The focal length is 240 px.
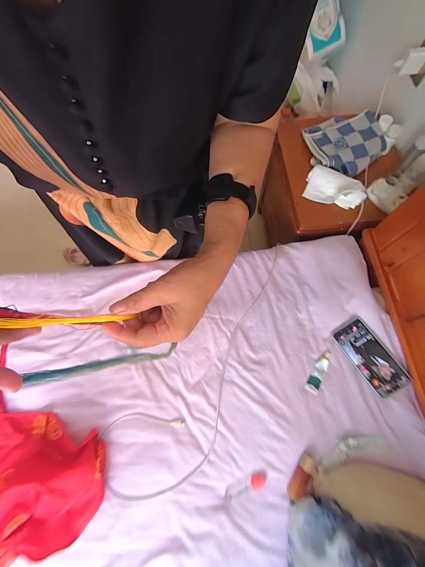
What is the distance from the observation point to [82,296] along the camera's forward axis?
649 mm

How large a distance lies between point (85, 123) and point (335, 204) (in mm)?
720

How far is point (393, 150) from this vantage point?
0.79 meters

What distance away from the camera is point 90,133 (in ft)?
0.66

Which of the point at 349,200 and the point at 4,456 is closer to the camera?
the point at 4,456

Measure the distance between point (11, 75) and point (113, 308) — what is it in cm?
18.2

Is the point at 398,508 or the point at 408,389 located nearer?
the point at 398,508

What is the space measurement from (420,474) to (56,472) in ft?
2.22

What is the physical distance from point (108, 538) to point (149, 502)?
0.09 meters

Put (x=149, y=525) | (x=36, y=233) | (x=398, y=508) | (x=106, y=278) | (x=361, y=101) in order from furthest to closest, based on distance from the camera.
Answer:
(x=36, y=233), (x=361, y=101), (x=106, y=278), (x=149, y=525), (x=398, y=508)

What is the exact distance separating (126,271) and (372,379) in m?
0.64

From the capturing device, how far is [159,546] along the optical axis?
46.6 cm

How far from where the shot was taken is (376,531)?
41.1cm

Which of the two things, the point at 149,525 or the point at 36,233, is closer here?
the point at 149,525

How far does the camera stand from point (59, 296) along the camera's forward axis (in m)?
0.65

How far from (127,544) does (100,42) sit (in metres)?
0.73

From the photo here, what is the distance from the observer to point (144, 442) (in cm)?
51.2

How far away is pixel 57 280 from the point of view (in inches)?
26.63

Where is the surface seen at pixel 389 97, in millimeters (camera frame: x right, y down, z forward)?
(549, -578, 757)

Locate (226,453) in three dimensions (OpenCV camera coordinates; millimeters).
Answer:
(29, 355, 508)

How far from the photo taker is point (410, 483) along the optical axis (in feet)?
1.48

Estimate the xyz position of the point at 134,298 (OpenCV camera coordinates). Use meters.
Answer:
(-0.076, 0.015, 0.238)

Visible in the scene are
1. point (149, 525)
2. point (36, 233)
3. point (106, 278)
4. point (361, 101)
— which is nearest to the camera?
point (149, 525)
